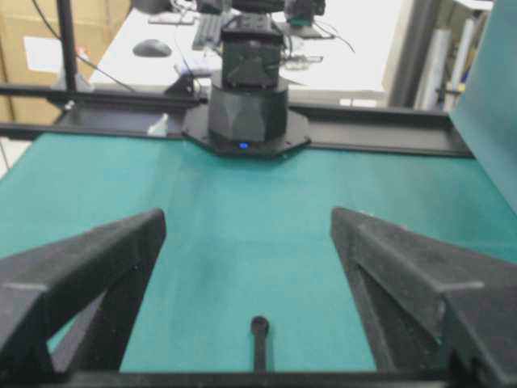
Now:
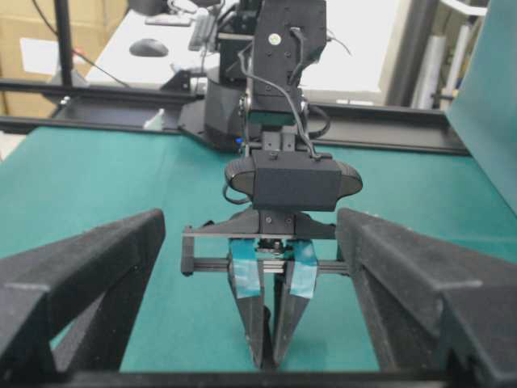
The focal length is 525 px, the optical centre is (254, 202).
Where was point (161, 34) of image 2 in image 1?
[165, 33]
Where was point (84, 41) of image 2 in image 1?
[87, 40]
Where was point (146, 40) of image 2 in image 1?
[149, 41]
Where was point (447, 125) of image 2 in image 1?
[450, 127]
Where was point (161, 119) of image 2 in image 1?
[166, 124]
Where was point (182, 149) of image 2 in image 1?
[187, 155]
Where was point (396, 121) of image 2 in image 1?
[399, 123]
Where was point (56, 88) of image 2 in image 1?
[61, 93]
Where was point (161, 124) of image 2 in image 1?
[165, 129]
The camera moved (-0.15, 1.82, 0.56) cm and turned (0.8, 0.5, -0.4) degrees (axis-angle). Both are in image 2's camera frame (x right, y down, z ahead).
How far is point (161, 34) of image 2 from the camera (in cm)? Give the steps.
In image 1: (165, 33)
Lens distortion: small
Corrected for the turn = (165, 33) rotated by (-0.8, -0.5, 0.4) degrees = (162, 40)
Disparity in y = 40 - 34 = 6 px, too small to triangulate
Depth ≈ 151.2 cm
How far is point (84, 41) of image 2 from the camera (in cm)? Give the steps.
In image 1: (87, 40)
Lens distortion: small
Corrected for the turn = (87, 40) rotated by (-0.8, -0.5, 0.4) degrees = (84, 46)
Disparity in y = 46 - 41 = 5 px, too small to triangulate
Depth ≈ 214.1 cm
